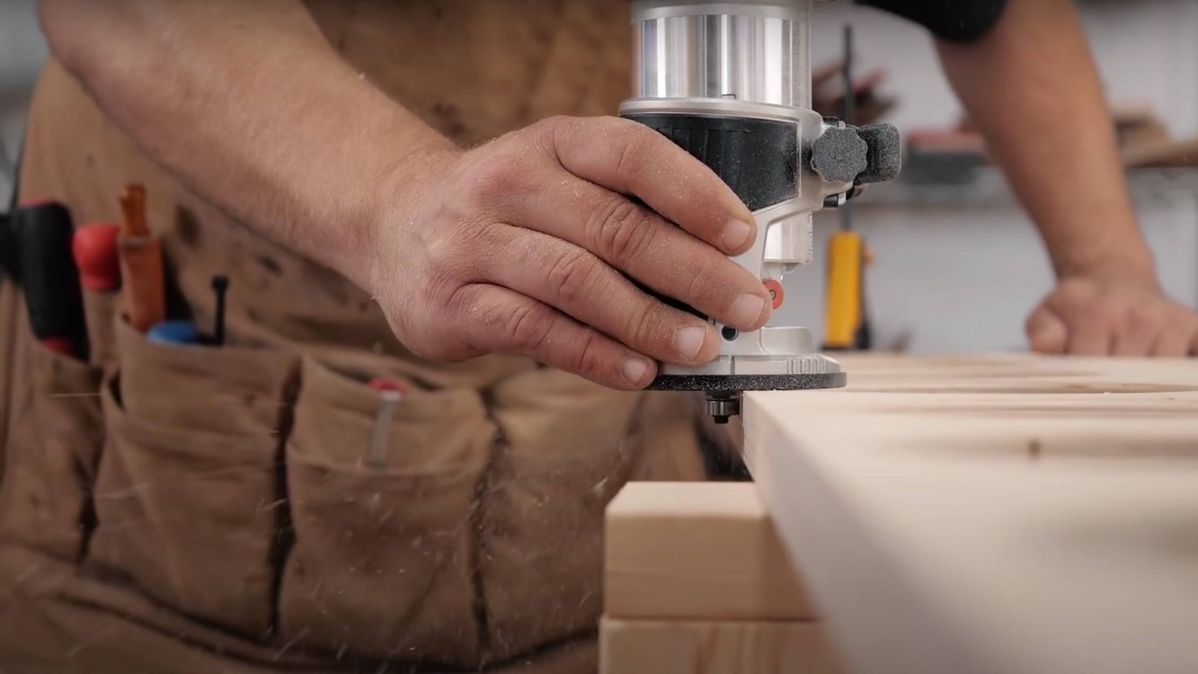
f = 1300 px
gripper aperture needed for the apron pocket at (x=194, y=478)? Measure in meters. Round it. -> 0.11 meters
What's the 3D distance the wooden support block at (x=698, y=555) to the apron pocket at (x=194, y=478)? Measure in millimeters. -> 408 millimeters
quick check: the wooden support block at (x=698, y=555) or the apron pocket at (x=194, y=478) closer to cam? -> the wooden support block
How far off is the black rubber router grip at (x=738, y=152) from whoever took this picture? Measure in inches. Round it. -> 19 inches
